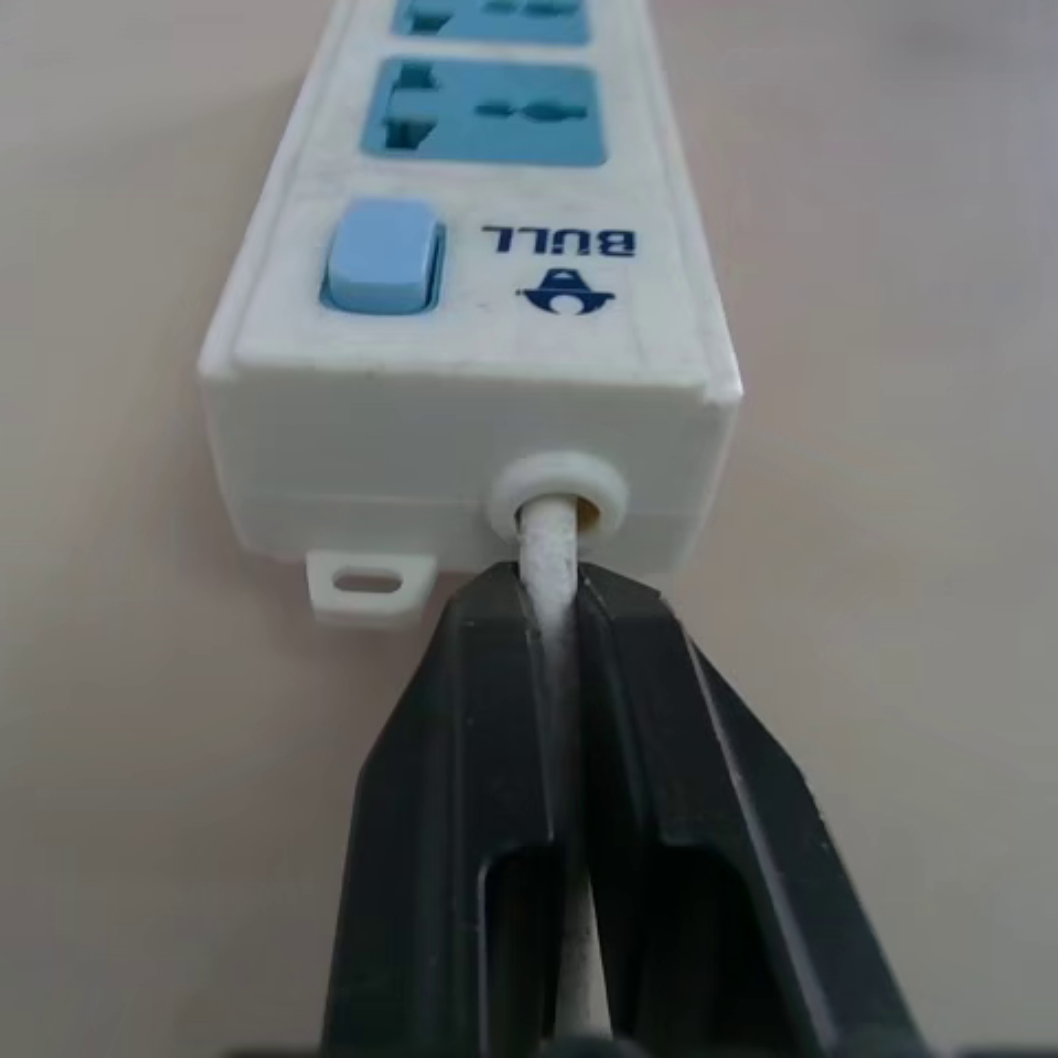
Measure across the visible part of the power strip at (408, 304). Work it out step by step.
True size ~ 6.4 cm
Edges: (202, 346), (706, 244)
Size in the image = sqrt((706 - 202)**2 + (346 - 244)**2) = 514 px
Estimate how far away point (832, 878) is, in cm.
5.9
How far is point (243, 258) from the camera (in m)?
0.108
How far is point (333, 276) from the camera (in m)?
0.098
